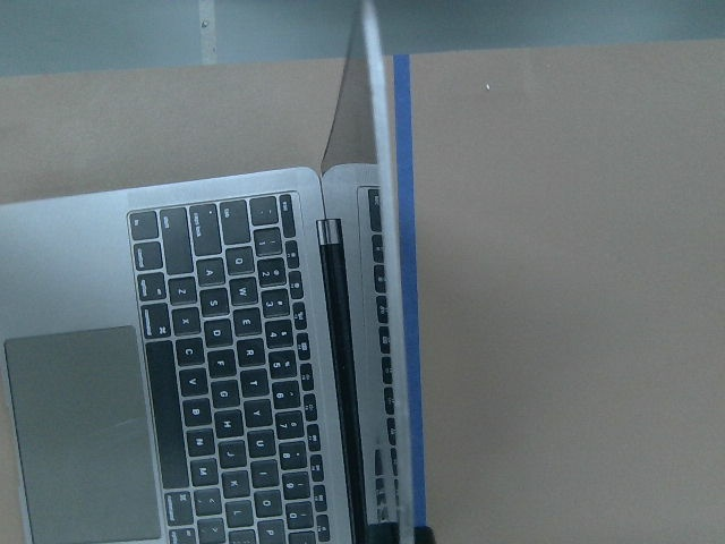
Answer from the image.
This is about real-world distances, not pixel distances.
line length the spot at <495, 308> to the spot at <299, 253> = 131 mm
the spot at <495, 308> z-depth = 340 mm
the spot at <718, 339> depth estimate = 336 mm
d(the spot at <211, 520>, the spot at <718, 339>) = 348 mm
the spot at <299, 253> camera depth = 332 mm
